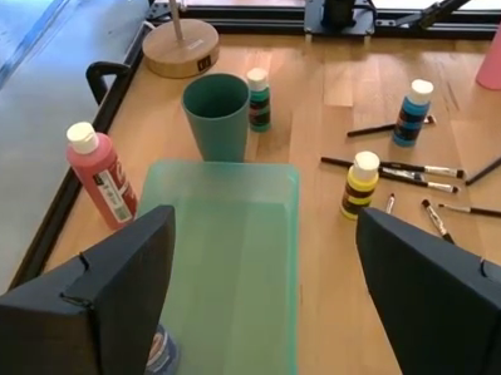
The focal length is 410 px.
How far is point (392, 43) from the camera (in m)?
0.74
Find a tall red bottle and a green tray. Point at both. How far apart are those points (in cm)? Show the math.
Tall red bottle: at (93, 161), depth ≈ 43.2 cm
Green tray: at (230, 304), depth ≈ 45.7 cm
Gap in the image plane ≈ 21.8 cm
Depth gap = 45.7 − 43.2 = 2.5 cm
Straight-line distance = √(gap in the image plane² + depth gap²) = √(21.8² + 2.5²) = 21.9 cm
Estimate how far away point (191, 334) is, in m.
0.44
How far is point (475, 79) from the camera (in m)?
0.66
